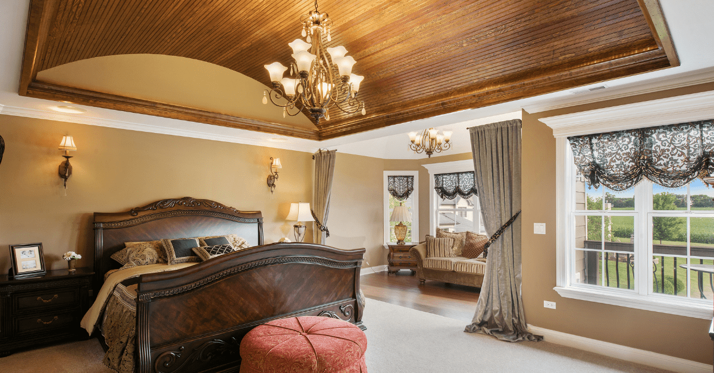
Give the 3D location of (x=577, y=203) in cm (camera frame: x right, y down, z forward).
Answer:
(213, 16, 364)

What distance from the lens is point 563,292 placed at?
351 centimetres

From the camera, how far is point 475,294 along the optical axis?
5.67 m

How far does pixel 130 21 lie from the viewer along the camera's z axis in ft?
11.1

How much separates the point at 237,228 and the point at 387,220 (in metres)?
3.46

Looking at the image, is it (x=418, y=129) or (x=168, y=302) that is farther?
(x=418, y=129)

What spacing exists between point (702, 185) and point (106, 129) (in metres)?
5.91

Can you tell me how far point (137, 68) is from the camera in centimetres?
437

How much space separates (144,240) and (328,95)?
318cm

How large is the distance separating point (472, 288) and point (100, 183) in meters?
5.38

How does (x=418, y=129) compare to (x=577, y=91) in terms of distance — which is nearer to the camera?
(x=577, y=91)

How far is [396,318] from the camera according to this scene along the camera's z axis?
14.4 ft

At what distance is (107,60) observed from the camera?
4.16 meters

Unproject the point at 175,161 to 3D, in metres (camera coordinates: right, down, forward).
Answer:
(-2.37, -0.33, 4.92)

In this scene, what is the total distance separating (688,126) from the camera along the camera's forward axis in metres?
2.97

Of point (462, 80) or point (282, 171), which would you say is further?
point (282, 171)

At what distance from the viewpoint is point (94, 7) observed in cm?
294

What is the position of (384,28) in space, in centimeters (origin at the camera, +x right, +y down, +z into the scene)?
(25, -148, 352)

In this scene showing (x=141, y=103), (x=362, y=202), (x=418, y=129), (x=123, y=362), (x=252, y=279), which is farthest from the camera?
(x=362, y=202)

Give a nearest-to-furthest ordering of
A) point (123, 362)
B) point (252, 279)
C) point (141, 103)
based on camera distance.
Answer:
point (123, 362) < point (252, 279) < point (141, 103)

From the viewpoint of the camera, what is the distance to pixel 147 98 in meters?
4.40

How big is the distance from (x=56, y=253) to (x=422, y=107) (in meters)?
4.27

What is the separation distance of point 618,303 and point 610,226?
69 cm
